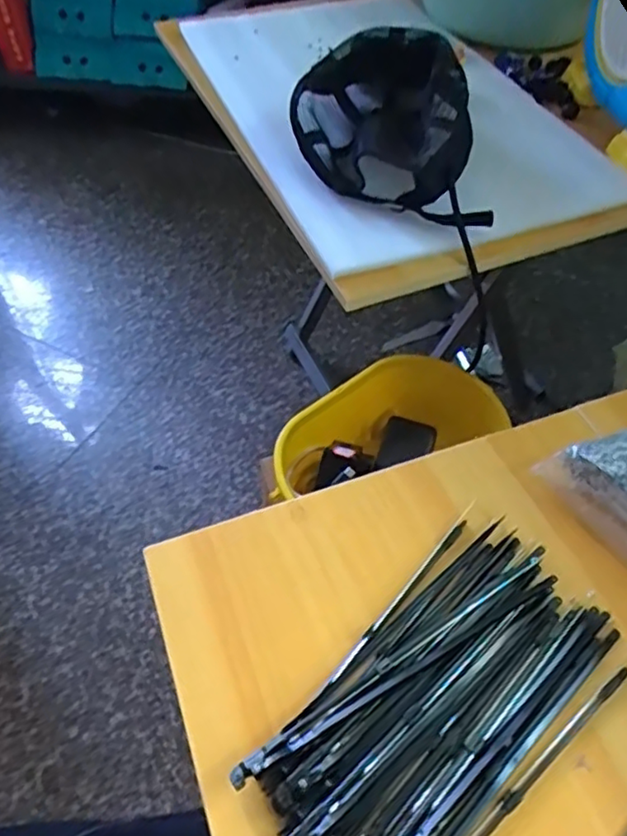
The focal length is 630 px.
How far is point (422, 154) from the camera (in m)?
0.552
